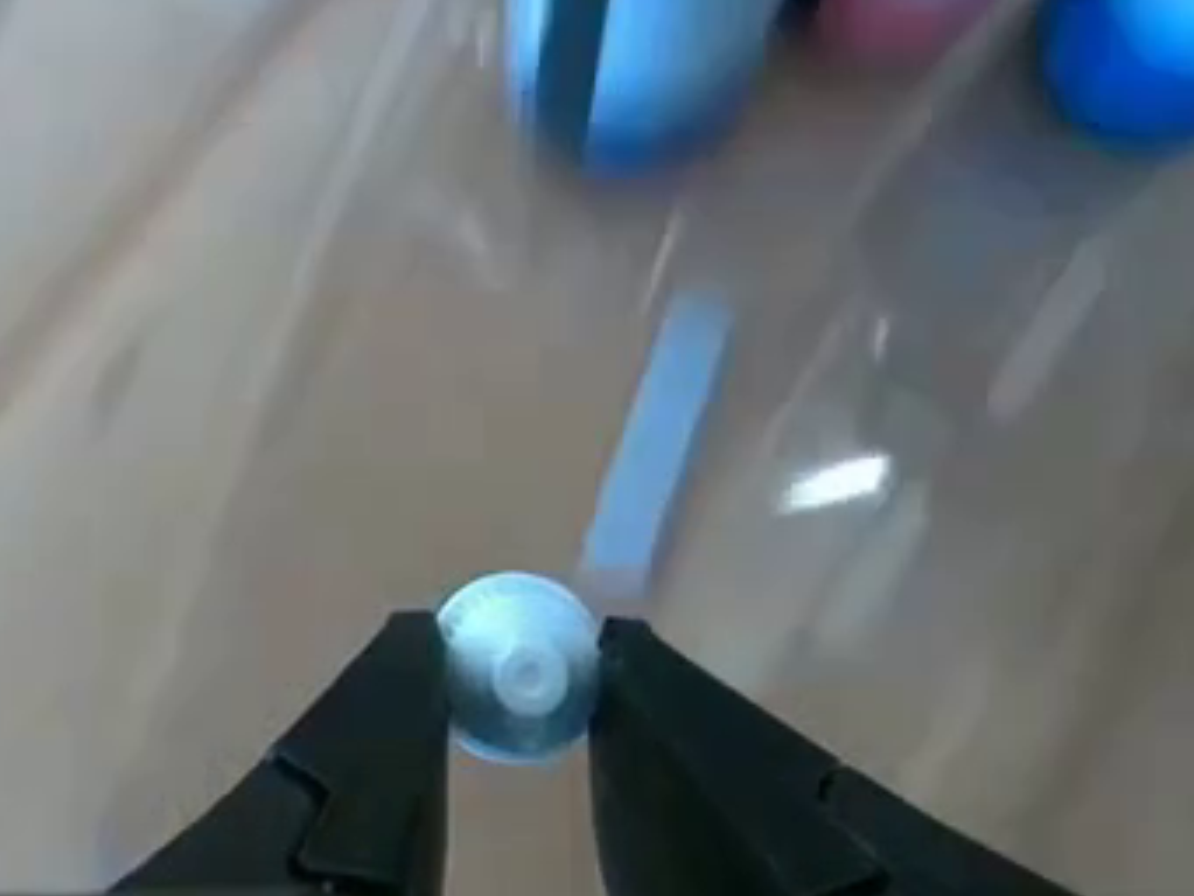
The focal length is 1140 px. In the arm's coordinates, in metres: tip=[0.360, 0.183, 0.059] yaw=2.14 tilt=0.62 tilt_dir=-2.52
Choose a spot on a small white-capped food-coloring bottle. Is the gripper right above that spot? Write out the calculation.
Small white-capped food-coloring bottle: pixel (523, 673)
Going straight down, the gripper lands at: (540, 679)
Gap right in the picture: about -0.002 m
Gap up in the picture: about -0.001 m
Picture right, in the arm's axes = (cos(yaw), sin(yaw)) = (cos(2.14), sin(2.14)) = (-0.539, 0.842)
Picture up, in the arm's axes = (-sin(yaw), cos(yaw)) = (-0.842, -0.539)
Move = gap right * picture right + gap up * picture up = -0.002 * (-0.539, 0.842) + (-0.001) * (-0.842, -0.539) = (0.002, -0.001) m
Goal = tip + move = (0.360, 0.183) + (0.002, -0.001) = (0.362, 0.182) m
Length of the move = sqrt(0.002^2 + (-0.001)^2) = 0.002 m
Lined up (within 0.02 m)? 0.002 < 0.02, so yes
